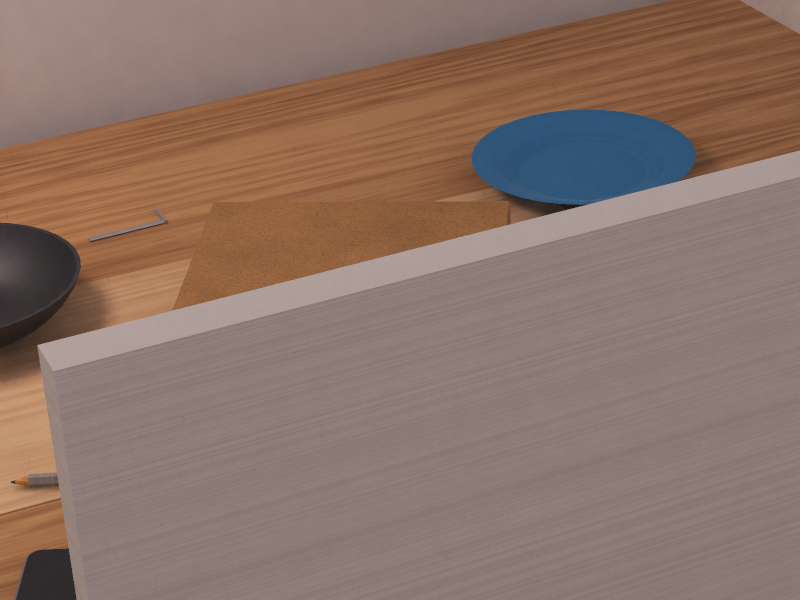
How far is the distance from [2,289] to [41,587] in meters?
0.379

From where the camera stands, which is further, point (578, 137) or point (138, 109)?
point (138, 109)

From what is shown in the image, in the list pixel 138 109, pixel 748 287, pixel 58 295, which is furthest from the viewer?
pixel 138 109

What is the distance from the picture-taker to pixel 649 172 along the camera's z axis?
1.647m

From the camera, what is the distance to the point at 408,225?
1.484 meters

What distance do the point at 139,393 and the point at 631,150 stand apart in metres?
1.014

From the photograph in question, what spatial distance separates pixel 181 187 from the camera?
168.0cm

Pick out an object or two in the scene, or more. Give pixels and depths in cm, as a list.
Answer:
- plate (582,156): 168.2 cm

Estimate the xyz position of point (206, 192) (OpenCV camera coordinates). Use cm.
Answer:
(-15.5, -8.6, 167.0)

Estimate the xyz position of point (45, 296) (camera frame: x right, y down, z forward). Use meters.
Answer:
(-0.255, -0.003, 1.503)

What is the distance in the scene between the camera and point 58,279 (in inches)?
59.26

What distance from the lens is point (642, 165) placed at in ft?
5.451

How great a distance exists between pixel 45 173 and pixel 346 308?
3.343ft

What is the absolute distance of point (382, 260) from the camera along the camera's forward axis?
2.492 feet

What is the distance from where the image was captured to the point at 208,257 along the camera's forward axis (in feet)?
4.779

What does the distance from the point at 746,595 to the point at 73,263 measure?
729 mm

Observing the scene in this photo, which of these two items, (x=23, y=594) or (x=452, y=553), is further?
(x=23, y=594)

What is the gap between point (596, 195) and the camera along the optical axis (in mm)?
1618
